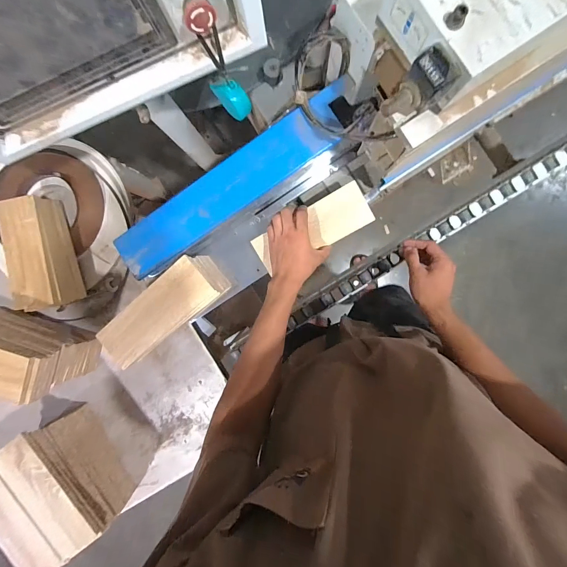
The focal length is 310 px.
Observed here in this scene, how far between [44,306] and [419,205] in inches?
64.04

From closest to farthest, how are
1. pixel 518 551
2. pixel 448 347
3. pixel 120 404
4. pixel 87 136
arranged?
pixel 518 551, pixel 448 347, pixel 120 404, pixel 87 136

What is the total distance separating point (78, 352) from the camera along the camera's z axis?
0.692 m

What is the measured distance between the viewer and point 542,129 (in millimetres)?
1493

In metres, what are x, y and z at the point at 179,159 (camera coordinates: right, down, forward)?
(-0.501, -0.598, 1.434)

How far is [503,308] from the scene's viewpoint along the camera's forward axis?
1652mm

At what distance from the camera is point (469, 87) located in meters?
0.414

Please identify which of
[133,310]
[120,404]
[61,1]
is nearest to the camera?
[61,1]

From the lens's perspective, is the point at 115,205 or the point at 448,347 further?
the point at 115,205

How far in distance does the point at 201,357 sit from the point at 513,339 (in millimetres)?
1647

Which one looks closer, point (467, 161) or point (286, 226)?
point (286, 226)

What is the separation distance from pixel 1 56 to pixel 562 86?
198.1 centimetres

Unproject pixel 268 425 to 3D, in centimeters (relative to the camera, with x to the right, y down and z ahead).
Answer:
(-2.7, 23.3, 52.6)

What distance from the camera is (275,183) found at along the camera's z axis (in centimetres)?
62.3

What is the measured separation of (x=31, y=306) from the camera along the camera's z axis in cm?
65.4

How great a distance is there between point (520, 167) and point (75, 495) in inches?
45.30

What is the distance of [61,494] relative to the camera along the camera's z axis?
1.972ft

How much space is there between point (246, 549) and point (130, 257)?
0.544 m

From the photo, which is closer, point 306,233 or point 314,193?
point 306,233

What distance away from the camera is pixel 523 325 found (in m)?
1.638

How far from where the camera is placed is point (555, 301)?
1588mm

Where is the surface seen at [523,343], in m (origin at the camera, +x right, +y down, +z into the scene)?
(1.215, 0.300, 1.646)

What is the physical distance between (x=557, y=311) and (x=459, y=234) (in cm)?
60.0
